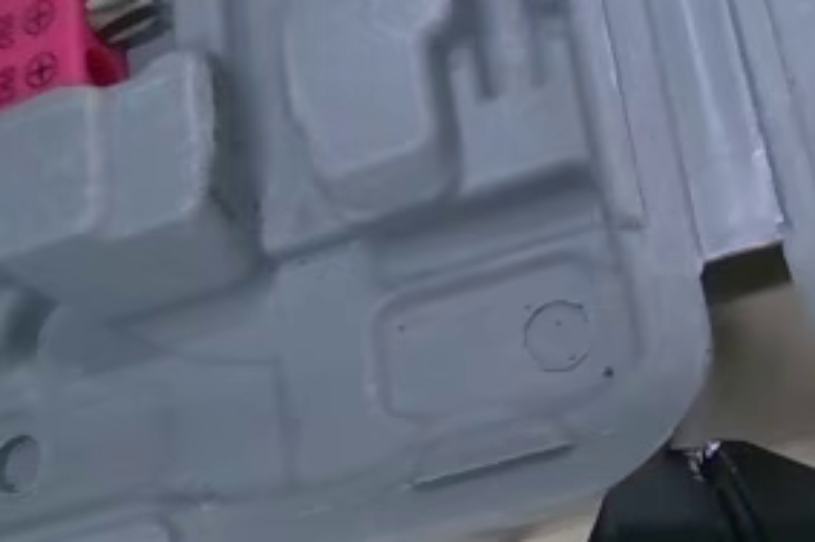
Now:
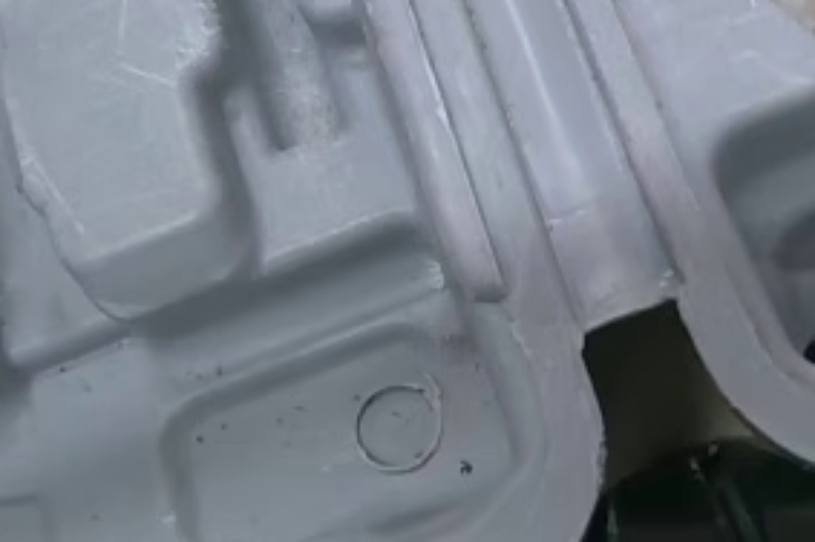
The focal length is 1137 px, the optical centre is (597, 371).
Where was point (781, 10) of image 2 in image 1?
moved
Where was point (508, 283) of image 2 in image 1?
moved
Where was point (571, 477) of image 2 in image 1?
moved
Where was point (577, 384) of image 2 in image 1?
moved
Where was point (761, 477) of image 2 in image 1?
on the gripper
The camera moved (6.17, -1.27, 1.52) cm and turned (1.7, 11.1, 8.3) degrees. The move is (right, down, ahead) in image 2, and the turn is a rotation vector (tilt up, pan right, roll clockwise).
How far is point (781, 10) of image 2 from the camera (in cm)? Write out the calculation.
Same point in image 1: it moved, so can't triangulate
Depth ~ 8.8 cm
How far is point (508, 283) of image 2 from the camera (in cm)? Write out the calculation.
Same point in image 1: it moved, so can't triangulate
Depth ~ 8.7 cm
